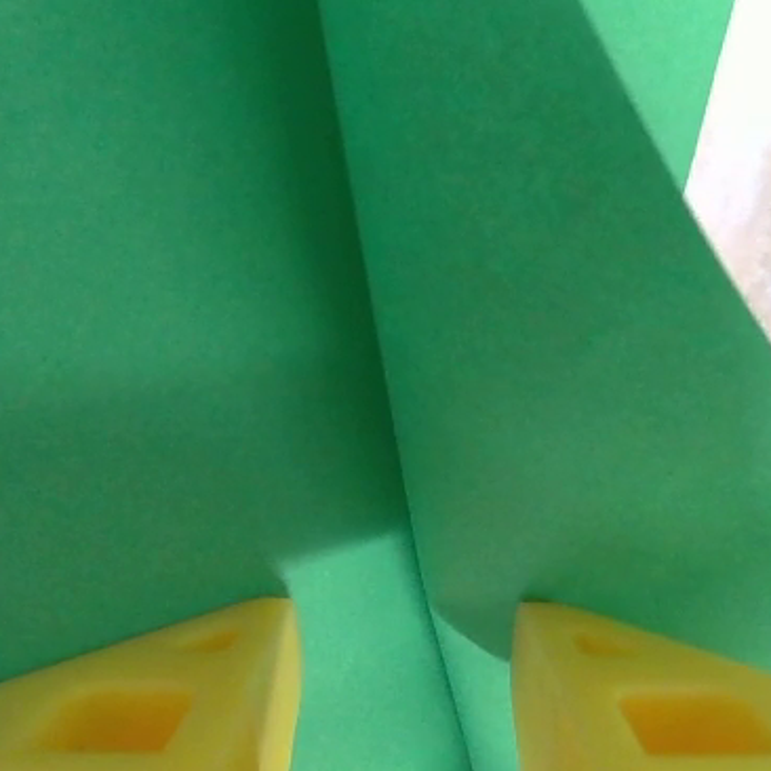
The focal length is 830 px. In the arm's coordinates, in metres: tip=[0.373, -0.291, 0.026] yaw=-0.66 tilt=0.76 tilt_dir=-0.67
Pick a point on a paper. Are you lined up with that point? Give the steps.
Paper: at (116, 247)
Where the gripper would land if it went straight down: (371, 611)
Error right in the picture ≈ -0.022 m
Error up in the picture ≈ 0.050 m
Picture right, in the arm's axes = (cos(yaw), sin(yaw)) = (cos(-0.66), sin(-0.66)) = (0.790, -0.613)
Picture up, in the arm's axes = (-sin(yaw), cos(yaw)) = (0.613, 0.790)
Move = error right × picture right + error up × picture up = -0.022 × (0.790, -0.613) + 0.050 × (0.613, 0.790) = (0.013, 0.053) m
Target = tip + move = (0.373, -0.291) + (0.013, 0.053) = (0.386, -0.238) m
Distance to move = √(0.013² + 0.053²) = 0.055 m
Lined up (within 0.02 m)? 0.055 ≥ 0.02, so no
